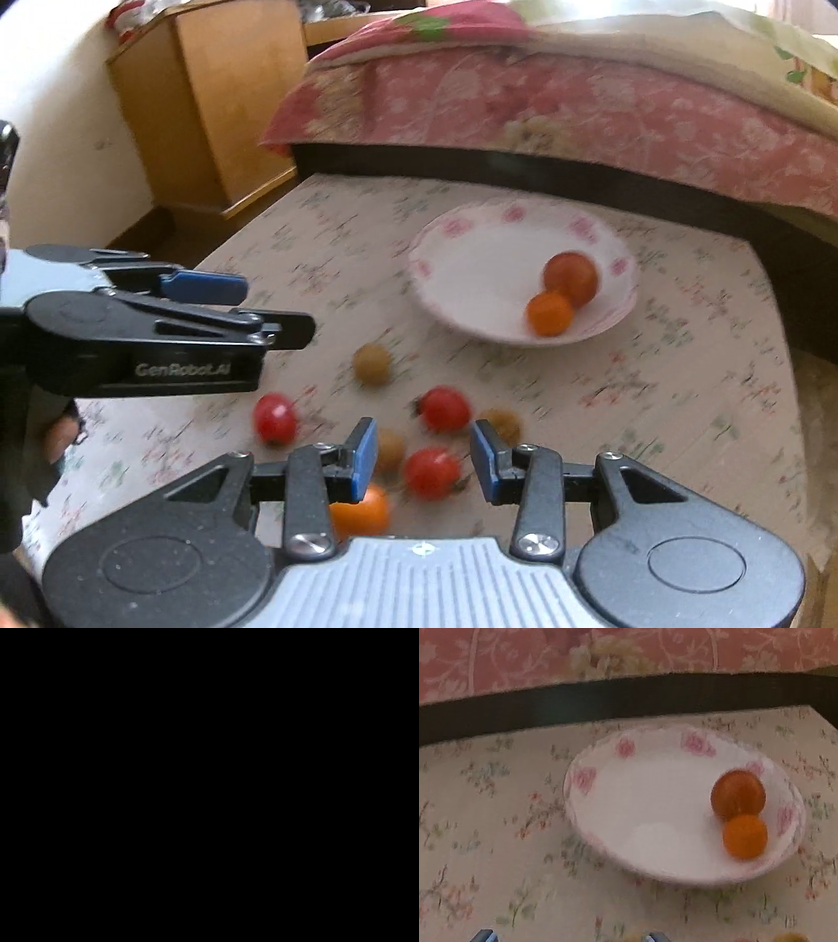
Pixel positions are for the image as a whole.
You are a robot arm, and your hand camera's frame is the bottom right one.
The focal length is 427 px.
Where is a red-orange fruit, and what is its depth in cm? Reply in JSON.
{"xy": [738, 794], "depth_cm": 28.8}
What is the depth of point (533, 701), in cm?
40.1
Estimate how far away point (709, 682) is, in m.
0.413
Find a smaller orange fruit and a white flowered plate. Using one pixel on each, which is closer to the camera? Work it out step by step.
Smaller orange fruit: pixel (745, 834), depth ≈ 27.3 cm
White flowered plate: pixel (632, 809), depth ≈ 32.7 cm
Comparison: 27.3 < 32.7
Closer to the camera: smaller orange fruit
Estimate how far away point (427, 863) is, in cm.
29.9
